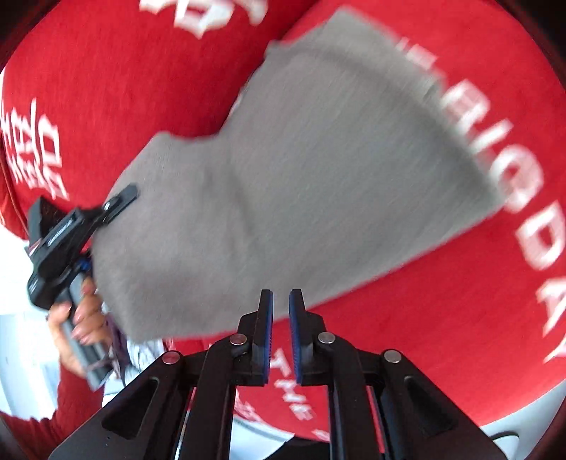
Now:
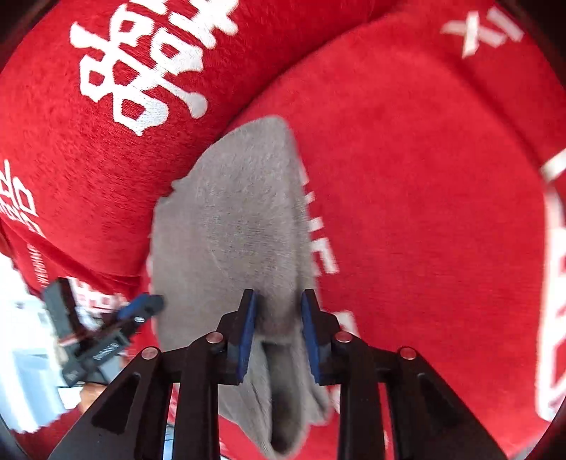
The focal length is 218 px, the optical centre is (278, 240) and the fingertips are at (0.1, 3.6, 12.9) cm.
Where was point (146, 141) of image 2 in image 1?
[205, 43]
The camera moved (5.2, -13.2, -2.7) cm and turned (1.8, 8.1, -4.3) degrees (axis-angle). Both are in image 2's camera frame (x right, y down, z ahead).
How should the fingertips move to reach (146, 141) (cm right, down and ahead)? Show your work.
Match in image 1: (205, 43)
Lens distortion: too large to triangulate
Estimated depth ≈ 19.2 cm
Right of the camera ≈ -14.7 cm
Down from the camera ≈ -11.1 cm
Offset = (right, down, depth) − fingertips = (-14.7, -11.1, 19.2) − (0.1, 3.6, 12.9) = (-14.8, -14.7, 6.3) cm
Between the fingers? no
